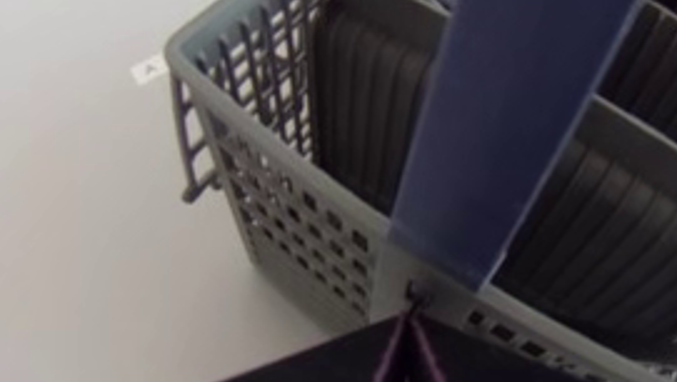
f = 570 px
What's the range from the camera to the surface at (263, 56)? Reply in plain English. -> In camera coordinates, the surface at (263, 56) has a depth of 172 mm.
Now find how far the surface at (395, 23) is from the surface at (93, 11). Reply in plain English. -> Measured in 3D, the distance from the surface at (93, 11) to the surface at (395, 23) is 208 mm.
Can you tell me whether the surface at (93, 11) or the surface at (98, 333) is closer to the camera? Reply in plain English. -> Of the surface at (93, 11) and the surface at (98, 333), the shallower in depth is the surface at (98, 333).
From the camera, how far is the surface at (395, 23)? Reply in plain English. -> The surface at (395, 23) appears at a camera distance of 174 mm.
Is the gap between the camera and the surface at (38, 161) smaller than 500 mm? (yes/no) -> yes
I want to know how far the surface at (321, 210) is from the camera. Reply in plain English. -> Judging by eye, the surface at (321, 210) is 138 mm from the camera.
